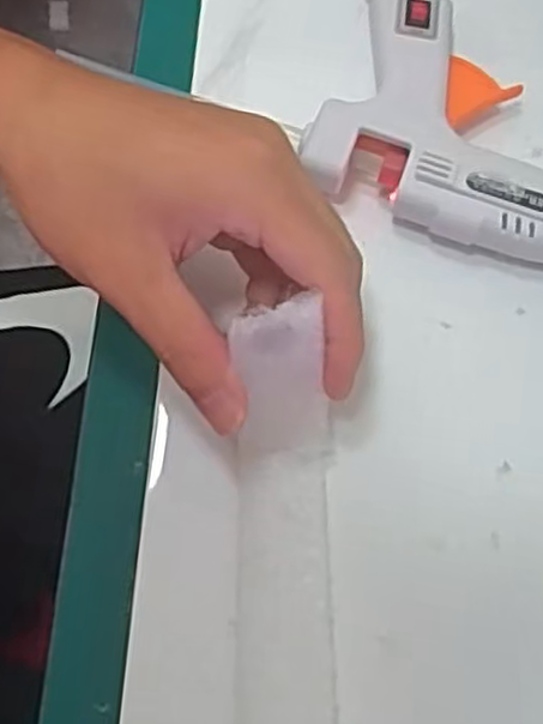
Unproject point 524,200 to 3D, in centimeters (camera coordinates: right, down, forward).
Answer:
(9.3, -6.0, 30.4)

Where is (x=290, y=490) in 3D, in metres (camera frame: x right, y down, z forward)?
(0.007, 0.040, 0.289)

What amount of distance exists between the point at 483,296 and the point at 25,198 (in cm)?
16.9

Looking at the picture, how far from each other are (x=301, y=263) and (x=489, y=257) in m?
0.11

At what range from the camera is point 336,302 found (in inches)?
10.11

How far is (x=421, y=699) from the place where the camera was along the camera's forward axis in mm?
275

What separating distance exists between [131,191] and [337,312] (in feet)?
0.23

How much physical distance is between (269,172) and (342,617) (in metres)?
0.14

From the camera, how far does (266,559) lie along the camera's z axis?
28.5 cm

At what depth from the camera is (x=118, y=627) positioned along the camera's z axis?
29.2 centimetres

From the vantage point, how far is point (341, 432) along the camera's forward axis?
302mm

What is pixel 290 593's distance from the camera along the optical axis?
0.28 meters

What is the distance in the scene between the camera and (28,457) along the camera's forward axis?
0.43 metres

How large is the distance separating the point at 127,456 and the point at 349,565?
0.08 meters

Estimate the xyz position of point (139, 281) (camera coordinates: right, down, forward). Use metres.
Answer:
(-0.039, -0.025, 0.251)

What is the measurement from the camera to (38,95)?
0.25m

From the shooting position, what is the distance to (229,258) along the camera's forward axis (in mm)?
299
